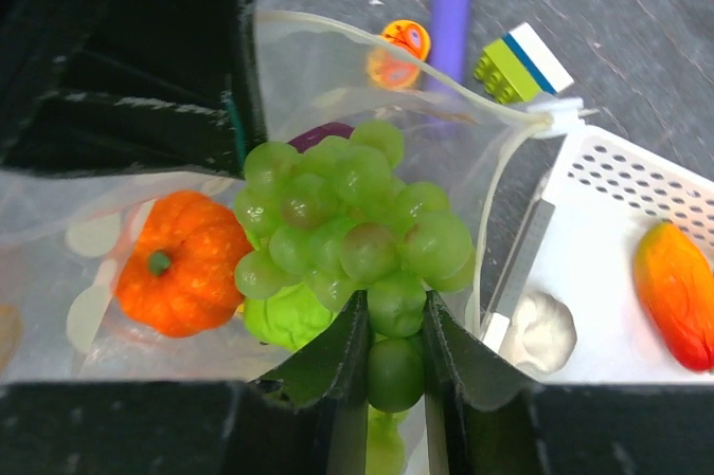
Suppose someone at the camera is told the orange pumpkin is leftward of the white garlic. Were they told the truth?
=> Yes
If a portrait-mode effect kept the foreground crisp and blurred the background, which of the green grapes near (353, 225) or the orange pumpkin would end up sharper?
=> The green grapes
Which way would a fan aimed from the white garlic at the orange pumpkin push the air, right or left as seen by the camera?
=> Left
